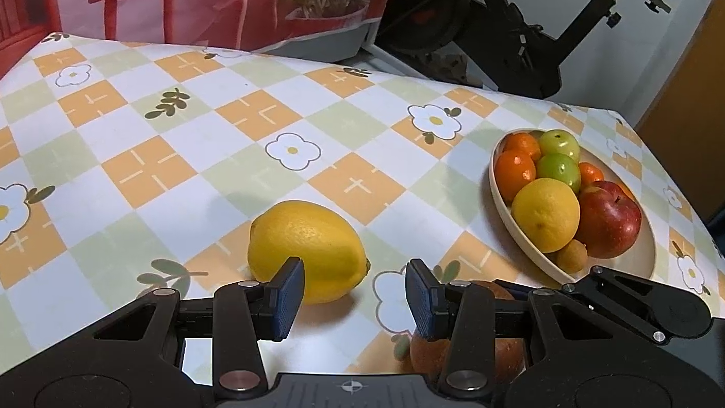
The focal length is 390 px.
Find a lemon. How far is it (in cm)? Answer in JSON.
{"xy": [307, 231], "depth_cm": 19.2}
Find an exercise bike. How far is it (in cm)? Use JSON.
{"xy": [433, 10], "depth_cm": 125.5}
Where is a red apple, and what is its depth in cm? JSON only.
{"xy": [611, 217], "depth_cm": 25.4}
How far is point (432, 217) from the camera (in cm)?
28.9
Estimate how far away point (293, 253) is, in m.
0.19
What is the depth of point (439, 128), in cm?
37.6
